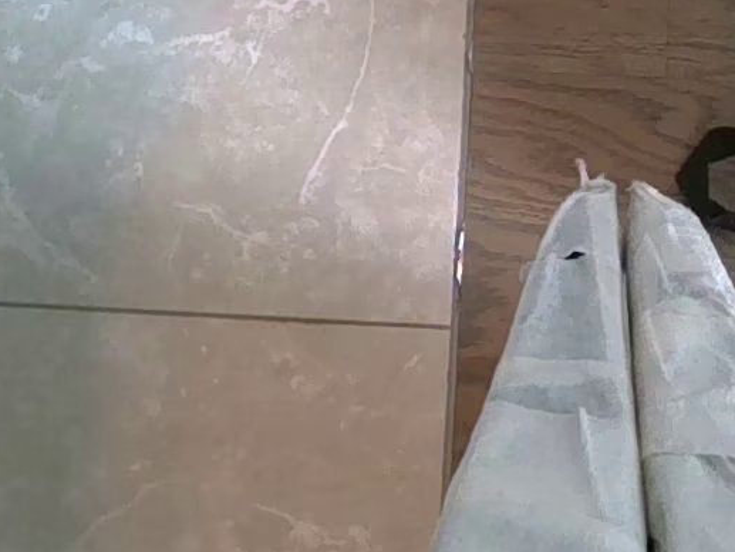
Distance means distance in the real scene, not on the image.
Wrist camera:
| the spot at pixel [16, 373] ↔ the spot at pixel [255, 457] distance | 0.165 metres |
| the spot at pixel [16, 373] depth value | 0.636 metres |
| Euclidean the spot at pixel [164, 24]–the spot at pixel [458, 249] | 0.244 metres |
| direct distance the spot at pixel [134, 192]–the spot at pixel [135, 400] | 0.134 metres |
| the spot at pixel [458, 249] depth | 0.592 metres |
| the spot at pixel [728, 142] depth (from camera) | 0.561 metres |
| the spot at pixel [164, 24] depth from viewpoint | 0.629 metres |
